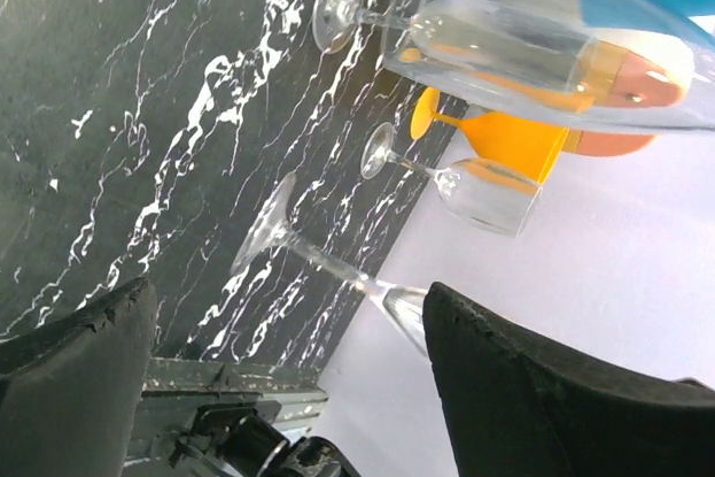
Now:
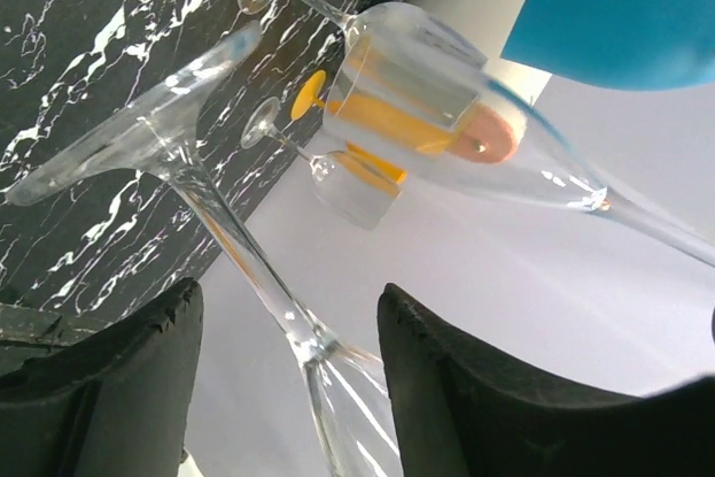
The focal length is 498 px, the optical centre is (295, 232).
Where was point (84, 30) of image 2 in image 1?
[176, 111]
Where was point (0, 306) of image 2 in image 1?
[165, 361]
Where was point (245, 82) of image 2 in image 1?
[348, 116]
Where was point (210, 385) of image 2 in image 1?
[384, 420]
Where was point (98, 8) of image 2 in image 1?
[184, 90]
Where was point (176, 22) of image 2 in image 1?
[260, 81]
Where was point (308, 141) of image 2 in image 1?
[439, 158]
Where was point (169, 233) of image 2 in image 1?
[309, 274]
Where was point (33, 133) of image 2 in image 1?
[155, 208]
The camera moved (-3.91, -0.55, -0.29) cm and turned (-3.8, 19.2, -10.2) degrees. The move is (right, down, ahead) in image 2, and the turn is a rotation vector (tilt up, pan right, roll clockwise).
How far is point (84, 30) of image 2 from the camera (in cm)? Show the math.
In image 1: (176, 111)
Lens distortion: small
With the camera's turn undone = (176, 111) rotated by (3.8, -19.2, 10.2) degrees = (5, 15)
Disparity in x = 5 - 84 = -79 px
Pixels from centre = 5 - 295 = -290 px
Depth = (focal length × move right - pixels from centre × move ahead) / disparity = (498 × (-3.91) - (-290) × (-0.29)) / (-79) = (-1947.18 - 84.1) / (-79) = -2031.28 / (-79) = 25.7 cm
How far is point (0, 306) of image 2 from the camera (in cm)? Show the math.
In image 1: (165, 361)
Lens distortion: small
With the camera's turn undone = (165, 361) rotated by (3.8, -19.2, 10.2) degrees = (-57, 300)
Disparity in x = -57 - 0 = -57 px
Pixels from centre = -57 - 295 = -352 px
Depth = (focal length × move right - pixels from centre × move ahead) / disparity = (498 × (-3.91) - (-352) × (-0.29)) / (-57) = (-1947.18 - 102.08) / (-57) = -2049.26 / (-57) = 36.0 cm
